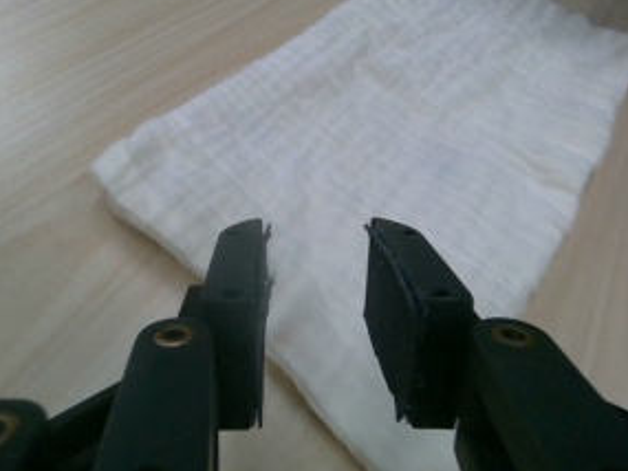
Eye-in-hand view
Estimate the camera's range to the cloth at column 421, row 130. Reply in plain English. About 8.5 inches.
Taking depth into account, what's the distance between the cloth at column 421, row 130 and pixel column 172, row 190? Reply in plain English. Estimated: 4.4 inches.
What's the camera depth reading for pixel column 212, row 106? Reply in plain English. Roughly 7.9 inches from the viewpoint.
What's the range from the camera to pixel column 596, row 342? Reply in plain English. It's 6.9 inches away.
At what distance from the camera does pixel column 373, row 170 appear? Reply in plain English. It's roughly 7.8 inches from the lens.
How far back from the lens is pixel column 1, row 71? Reply in plain English. Its depth is about 7.5 inches.
Which has the larger distance to the camera, pixel column 609, row 428 or pixel column 283, row 221? Reply in plain English. Pixel column 283, row 221, it's more distant.
What distance separates pixel column 172, row 190 from the camera? Reply in plain English. The camera is 6.8 inches from pixel column 172, row 190.
